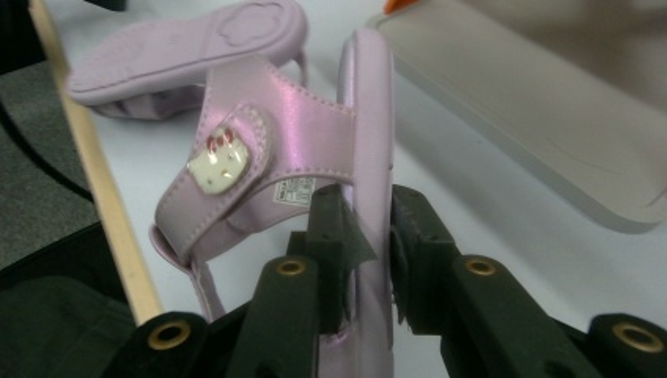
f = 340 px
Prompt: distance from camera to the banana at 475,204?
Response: Not in the image.

Prompt: Does this frame include the small white charm?
Response: Yep.

